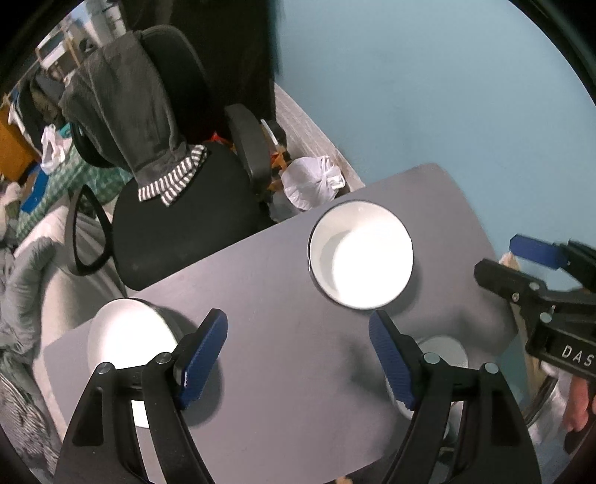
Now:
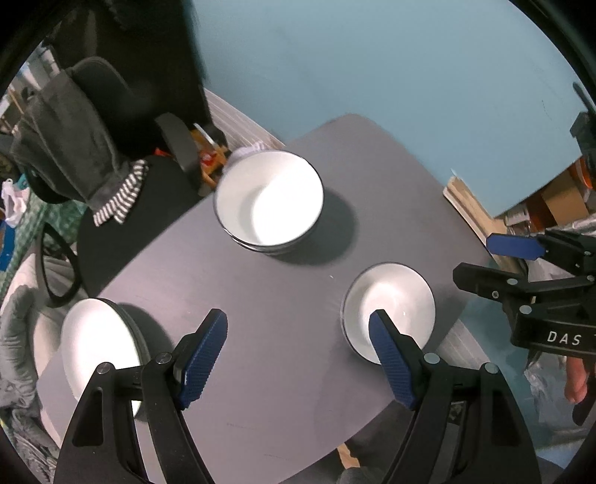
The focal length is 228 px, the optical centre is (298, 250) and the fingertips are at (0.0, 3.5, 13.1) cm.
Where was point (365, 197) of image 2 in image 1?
[433, 258]
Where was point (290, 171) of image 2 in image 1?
[380, 225]
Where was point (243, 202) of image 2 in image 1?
[328, 243]
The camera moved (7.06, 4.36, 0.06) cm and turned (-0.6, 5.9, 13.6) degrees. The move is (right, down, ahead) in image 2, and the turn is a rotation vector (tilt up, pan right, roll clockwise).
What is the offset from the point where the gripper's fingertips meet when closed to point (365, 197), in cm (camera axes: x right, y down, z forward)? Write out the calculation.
In image 1: (433, 258)
Lens distortion: too large to triangulate
Depth ≈ 32.3 cm
Right of the camera ≈ 10.1 cm
Down from the camera ≈ -8.0 cm
From the fingertips = (right, down, depth) - fingertips = (10.1, -8.0, 32.3) - (0.0, 3.5, 13.1) = (10.1, -11.5, 19.2) cm
Is that point where the fingertips would close? no
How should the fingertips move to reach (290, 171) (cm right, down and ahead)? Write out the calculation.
In image 1: (380, 225)
Lens distortion: too large to triangulate
Depth ≈ 26.0 cm
Right of the camera ≈ -0.9 cm
Down from the camera ≈ -9.4 cm
From the fingertips = (right, down, depth) - fingertips = (-0.9, -9.4, 26.0) - (0.0, 3.5, 13.1) = (-0.9, -12.9, 12.9) cm
Is that point where the fingertips would close? no
